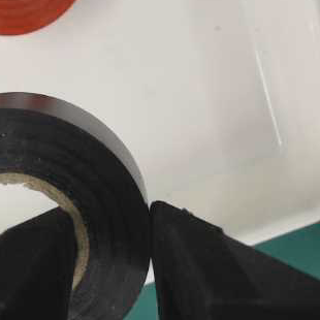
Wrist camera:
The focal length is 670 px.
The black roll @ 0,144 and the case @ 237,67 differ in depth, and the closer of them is the black roll.
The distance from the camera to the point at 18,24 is 0.28 m.
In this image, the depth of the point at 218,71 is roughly 0.32 m.
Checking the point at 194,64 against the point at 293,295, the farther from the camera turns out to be the point at 194,64.
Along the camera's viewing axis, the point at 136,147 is 0.32 m out.
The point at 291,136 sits 0.33 m from the camera.
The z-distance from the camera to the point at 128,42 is 0.31 m.
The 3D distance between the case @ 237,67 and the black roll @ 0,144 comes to 0.20 m.
